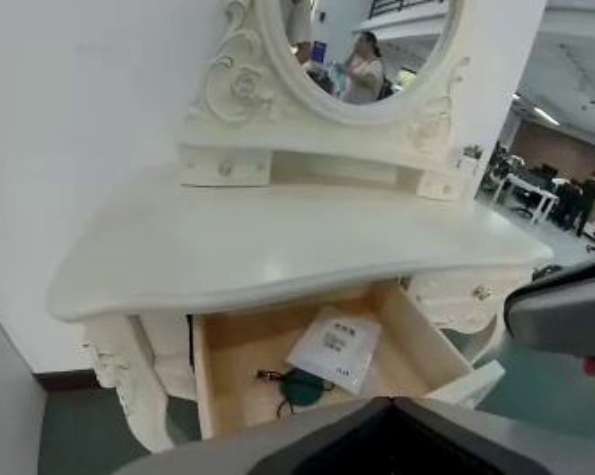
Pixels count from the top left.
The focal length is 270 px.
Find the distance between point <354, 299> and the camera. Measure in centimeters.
48.0 centimetres
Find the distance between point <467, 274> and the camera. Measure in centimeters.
43.0 centimetres
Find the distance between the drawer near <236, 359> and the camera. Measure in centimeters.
35.7 centimetres
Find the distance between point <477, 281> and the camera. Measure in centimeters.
44.8 centimetres
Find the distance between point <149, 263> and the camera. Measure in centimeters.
31.2 centimetres
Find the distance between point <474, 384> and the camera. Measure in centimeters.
21.7 centimetres
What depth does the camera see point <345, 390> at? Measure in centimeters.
31.5 centimetres
